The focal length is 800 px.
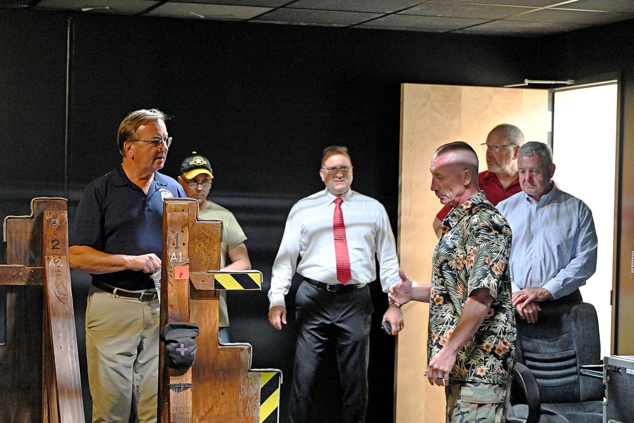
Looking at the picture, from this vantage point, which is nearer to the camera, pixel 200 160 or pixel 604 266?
pixel 200 160

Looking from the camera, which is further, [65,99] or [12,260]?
[65,99]

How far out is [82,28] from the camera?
4859 mm

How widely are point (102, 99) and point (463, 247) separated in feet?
8.98

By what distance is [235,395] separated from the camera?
114 inches

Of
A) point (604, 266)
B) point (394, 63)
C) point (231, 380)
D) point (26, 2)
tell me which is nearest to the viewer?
point (231, 380)

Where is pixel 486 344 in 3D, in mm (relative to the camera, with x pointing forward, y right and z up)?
(3094, 657, -514)

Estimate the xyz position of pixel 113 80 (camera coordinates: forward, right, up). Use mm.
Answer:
(4938, -1261, 808)

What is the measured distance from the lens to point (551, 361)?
14.0 feet

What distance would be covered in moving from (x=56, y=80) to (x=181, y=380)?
9.09ft

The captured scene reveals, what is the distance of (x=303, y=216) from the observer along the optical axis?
506cm

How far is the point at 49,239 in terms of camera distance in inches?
119

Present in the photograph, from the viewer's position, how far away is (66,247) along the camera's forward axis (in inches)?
120

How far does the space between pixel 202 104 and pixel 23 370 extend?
2449 millimetres

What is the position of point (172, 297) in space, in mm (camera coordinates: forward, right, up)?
(2756, -498, -298)

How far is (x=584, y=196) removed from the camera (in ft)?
21.5

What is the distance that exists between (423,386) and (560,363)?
1.30m

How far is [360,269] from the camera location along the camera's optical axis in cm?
493

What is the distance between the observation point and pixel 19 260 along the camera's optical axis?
120 inches

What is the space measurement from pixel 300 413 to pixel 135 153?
78.1 inches

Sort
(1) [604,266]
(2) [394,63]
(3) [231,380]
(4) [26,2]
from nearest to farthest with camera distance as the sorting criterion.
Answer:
(3) [231,380] → (4) [26,2] → (2) [394,63] → (1) [604,266]

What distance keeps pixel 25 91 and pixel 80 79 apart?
0.33 m
